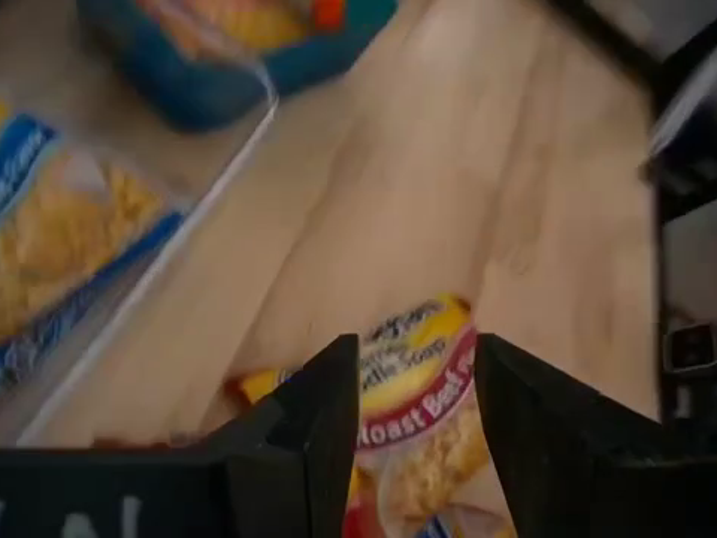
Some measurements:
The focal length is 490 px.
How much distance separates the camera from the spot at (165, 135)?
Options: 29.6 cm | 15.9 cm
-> 29.6 cm
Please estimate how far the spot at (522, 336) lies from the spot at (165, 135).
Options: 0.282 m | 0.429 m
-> 0.282 m
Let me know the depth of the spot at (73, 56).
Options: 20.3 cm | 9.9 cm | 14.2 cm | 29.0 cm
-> 29.0 cm
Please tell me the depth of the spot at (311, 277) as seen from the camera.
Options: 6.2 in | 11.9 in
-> 11.9 in
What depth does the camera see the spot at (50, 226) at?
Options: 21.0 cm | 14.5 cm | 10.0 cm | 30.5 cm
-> 21.0 cm
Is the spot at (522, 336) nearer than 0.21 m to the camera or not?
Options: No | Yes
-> No
